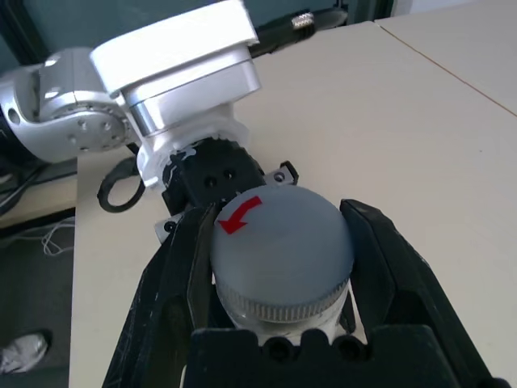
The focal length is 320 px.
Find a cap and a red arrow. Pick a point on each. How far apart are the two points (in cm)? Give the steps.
Cap: pixel (279, 238), depth ~ 11.1 cm
Red arrow: pixel (240, 213), depth ~ 12.5 cm
Gap across the image ~ 1.6 cm
Depth gap = 12.5 - 11.1 = 1.4 cm
Straight-line distance = sqrt(gap across the image**2 + depth gap**2) = sqrt(1.6**2 + 1.4**2) = 2.1 cm
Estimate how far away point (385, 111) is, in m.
0.50
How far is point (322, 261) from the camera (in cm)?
10.4
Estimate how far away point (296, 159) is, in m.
0.44
